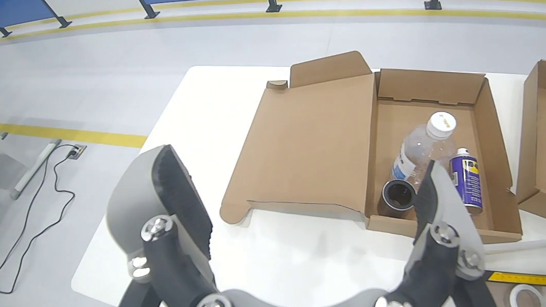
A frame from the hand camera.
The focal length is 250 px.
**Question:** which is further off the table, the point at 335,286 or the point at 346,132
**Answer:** The point at 346,132 is higher.

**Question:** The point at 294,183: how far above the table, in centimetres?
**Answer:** Its height is 3.5 cm.

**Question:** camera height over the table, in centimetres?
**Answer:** It's 43.5 cm up.

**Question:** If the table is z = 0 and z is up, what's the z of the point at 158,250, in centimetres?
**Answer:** It's 36.1 cm up.

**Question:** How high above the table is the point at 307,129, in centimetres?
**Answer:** It's 3.2 cm up.

